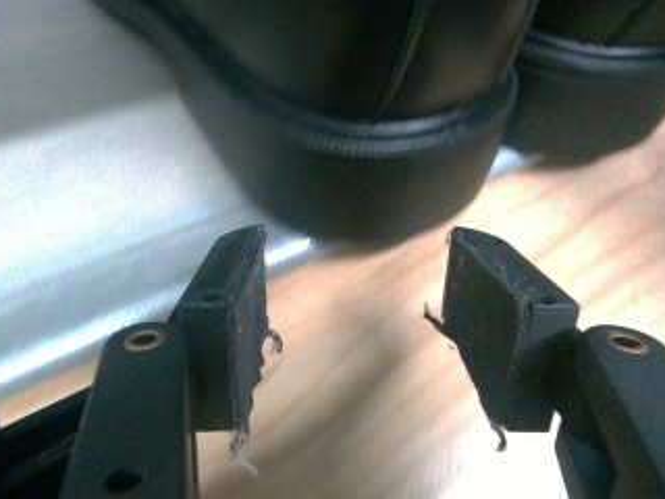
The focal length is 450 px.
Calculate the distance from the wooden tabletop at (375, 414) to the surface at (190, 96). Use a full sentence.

distance from the wooden tabletop at (375, 414) to the surface at (190, 96) is roughly 11.3 centimetres

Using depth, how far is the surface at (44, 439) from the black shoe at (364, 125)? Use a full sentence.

The surface at (44, 439) and the black shoe at (364, 125) are 8.5 centimetres apart.

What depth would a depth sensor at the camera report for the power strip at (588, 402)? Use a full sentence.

I can't answer that: there isn't a power strip in the photo.

